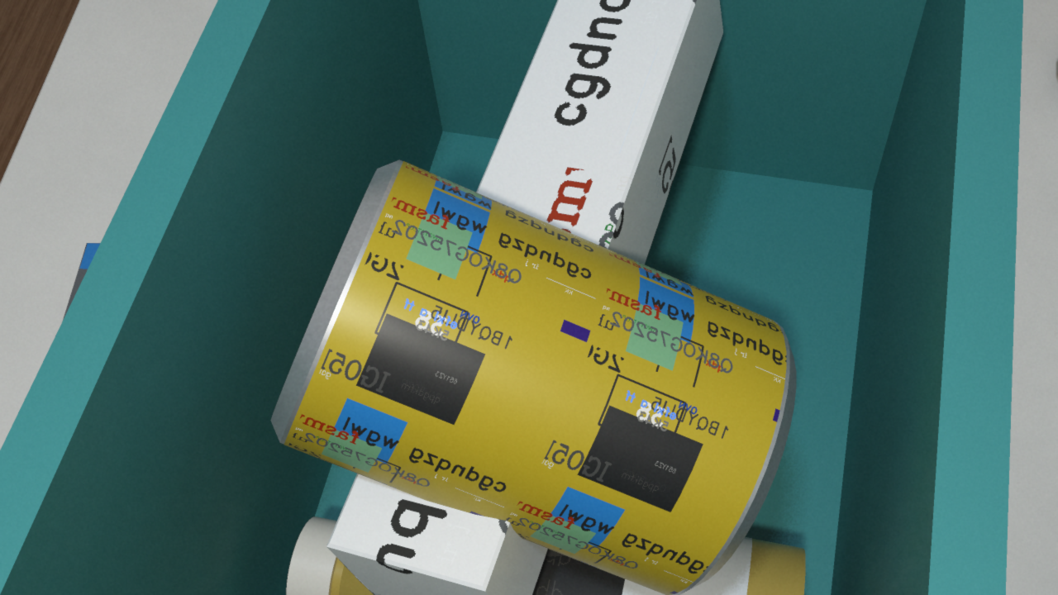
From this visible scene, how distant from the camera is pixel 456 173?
1.643 ft

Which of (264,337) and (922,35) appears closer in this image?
(264,337)

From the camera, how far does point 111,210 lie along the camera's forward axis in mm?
505

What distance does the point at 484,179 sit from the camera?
0.346 m

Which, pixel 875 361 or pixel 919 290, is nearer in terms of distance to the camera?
pixel 919 290

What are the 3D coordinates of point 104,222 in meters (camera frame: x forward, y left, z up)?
(0.502, 0.170, 0.030)

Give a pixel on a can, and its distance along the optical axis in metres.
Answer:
(540, 383), 0.273 metres

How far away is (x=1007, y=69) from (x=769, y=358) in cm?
8.9

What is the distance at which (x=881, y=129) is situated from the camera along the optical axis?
45.3cm

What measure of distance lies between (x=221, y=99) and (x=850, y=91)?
0.762 ft

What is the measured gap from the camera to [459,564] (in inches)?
11.37

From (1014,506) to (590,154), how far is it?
0.640 feet

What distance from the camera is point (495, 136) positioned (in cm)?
50.8

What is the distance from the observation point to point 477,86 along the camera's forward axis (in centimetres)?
48.3

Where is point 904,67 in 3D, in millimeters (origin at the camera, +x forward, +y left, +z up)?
(425, -127, 78)

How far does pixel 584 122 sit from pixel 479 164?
6.21 inches

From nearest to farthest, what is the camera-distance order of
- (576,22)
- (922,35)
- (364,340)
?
(364,340) < (576,22) < (922,35)

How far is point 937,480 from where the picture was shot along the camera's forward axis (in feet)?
0.795
